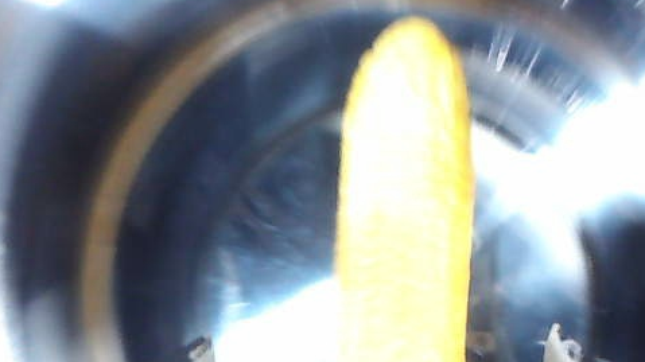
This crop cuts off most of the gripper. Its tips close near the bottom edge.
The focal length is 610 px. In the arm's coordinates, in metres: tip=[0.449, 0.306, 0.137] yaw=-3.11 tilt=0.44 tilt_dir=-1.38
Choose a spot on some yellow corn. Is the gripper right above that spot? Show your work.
Yellow corn: pixel (400, 264)
Spot straight below the gripper: (398, 337)
Gap right in the picture ≈ 0.001 m
Gap up in the picture ≈ 0.020 m
Picture right, in the arm's axes = (cos(yaw), sin(yaw)) = (cos(-3.11), sin(-3.11)) = (-1.000, -0.032)
Picture up, in the arm's axes = (-sin(yaw), cos(yaw)) = (0.032, -1.000)
Move = gap right × picture right + gap up × picture up = 0.001 × (-1.000, -0.032) + 0.020 × (0.032, -1.000) = (0.000, -0.020) m
New position = tip + move = (0.449, 0.306) + (0.000, -0.020) = (0.449, 0.286) m
Distance to move = √(0.000² + (-0.020)²) = 0.02000 m
Lined up (within 0.02 m)? 0.02000 ≥ 0.02, so no
